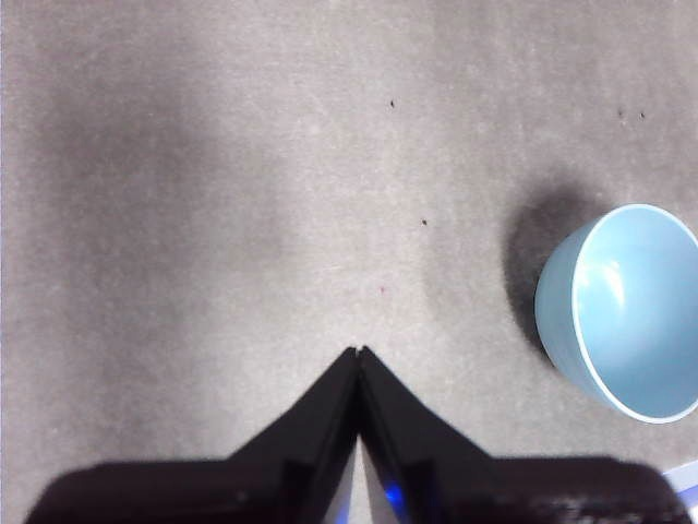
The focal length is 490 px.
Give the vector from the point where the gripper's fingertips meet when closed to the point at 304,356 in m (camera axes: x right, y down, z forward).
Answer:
(-0.028, 0.018, 0.129)

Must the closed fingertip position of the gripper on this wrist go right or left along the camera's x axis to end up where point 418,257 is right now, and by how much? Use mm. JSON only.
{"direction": "right", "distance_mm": 34}

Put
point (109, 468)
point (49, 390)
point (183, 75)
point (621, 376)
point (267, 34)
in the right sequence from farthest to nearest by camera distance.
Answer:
point (621, 376), point (267, 34), point (183, 75), point (49, 390), point (109, 468)

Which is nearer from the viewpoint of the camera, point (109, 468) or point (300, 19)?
point (109, 468)

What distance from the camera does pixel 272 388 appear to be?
9.61 inches

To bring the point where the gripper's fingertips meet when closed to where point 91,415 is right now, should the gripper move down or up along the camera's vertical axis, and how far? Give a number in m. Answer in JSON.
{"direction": "down", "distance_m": 0.036}

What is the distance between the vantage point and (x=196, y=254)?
0.240 m

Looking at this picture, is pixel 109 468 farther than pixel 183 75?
No

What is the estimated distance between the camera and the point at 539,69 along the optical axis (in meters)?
0.344

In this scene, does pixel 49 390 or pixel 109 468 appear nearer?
pixel 109 468

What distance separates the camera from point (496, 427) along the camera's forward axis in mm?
291

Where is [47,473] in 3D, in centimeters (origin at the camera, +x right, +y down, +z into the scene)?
(-12.8, 8.7, 20.5)

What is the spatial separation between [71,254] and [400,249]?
16.4cm

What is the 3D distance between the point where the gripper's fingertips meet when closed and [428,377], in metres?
0.163

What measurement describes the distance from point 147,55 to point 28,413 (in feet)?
0.565

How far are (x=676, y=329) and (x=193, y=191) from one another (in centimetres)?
29.6

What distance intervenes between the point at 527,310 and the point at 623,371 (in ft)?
0.225

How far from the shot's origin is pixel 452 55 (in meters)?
0.317

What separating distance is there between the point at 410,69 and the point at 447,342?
166 mm

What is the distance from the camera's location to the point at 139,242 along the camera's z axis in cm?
23.1

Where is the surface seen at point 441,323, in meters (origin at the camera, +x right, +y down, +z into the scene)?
(0.049, 0.035, 0.286)

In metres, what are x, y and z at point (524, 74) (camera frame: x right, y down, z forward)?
(0.113, -0.128, 0.338)

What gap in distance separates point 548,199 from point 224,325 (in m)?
0.225

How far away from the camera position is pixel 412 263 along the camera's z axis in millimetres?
285

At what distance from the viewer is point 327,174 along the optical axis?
0.272 meters

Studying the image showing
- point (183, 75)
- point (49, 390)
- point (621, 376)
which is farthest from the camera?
point (621, 376)

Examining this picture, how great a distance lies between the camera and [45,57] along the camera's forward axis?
0.227m
